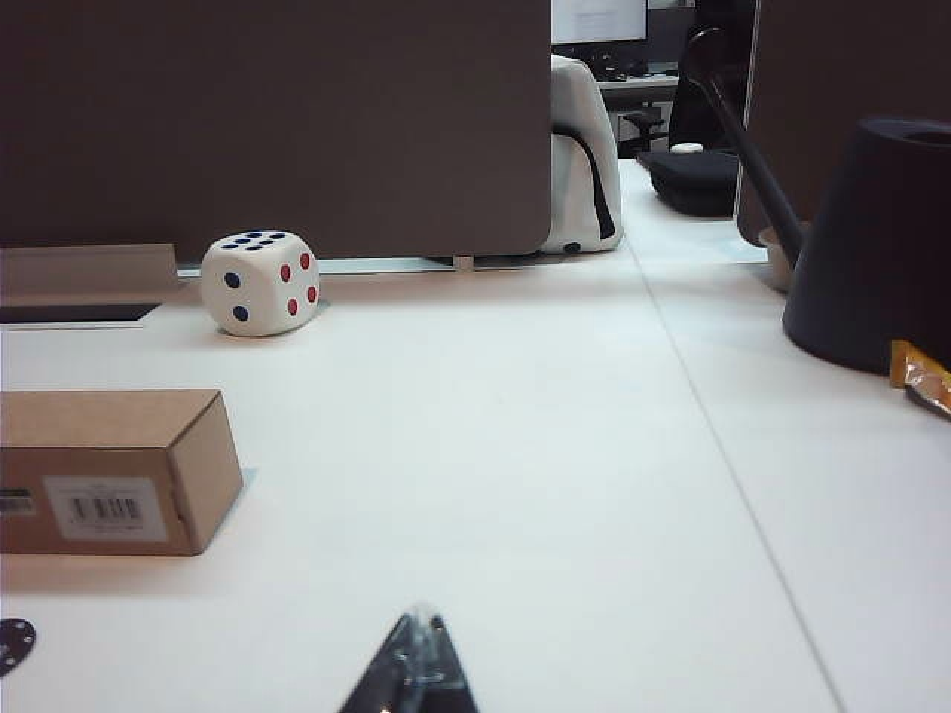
How far is the large die at (260, 281) from the yellow wrapper at (922, 379)?
1. 35.1 inches
2. 20.7 inches
3. 12.2 inches
2. 20.7 inches
From this photo, how wide is the large die?
1. 4.2 inches
2. 2.0 inches
1. 4.2 inches
Find which of the dark cone-shaped vessel and the large die lies farther from the camera.
1. the dark cone-shaped vessel
2. the large die
2. the large die
